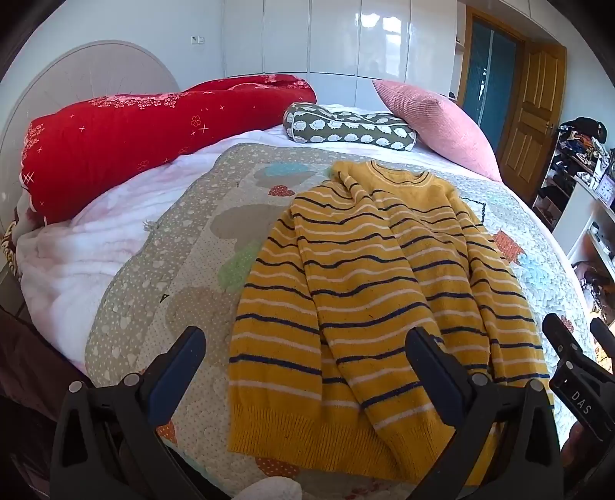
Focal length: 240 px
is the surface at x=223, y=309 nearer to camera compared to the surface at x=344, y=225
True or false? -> True.
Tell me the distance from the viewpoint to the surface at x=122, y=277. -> 0.250 m.
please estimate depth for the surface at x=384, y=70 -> 1.455 m.
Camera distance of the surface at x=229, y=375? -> 0.175 m.
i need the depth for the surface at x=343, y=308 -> 0.233 m.
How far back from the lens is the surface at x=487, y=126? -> 2.032 m.
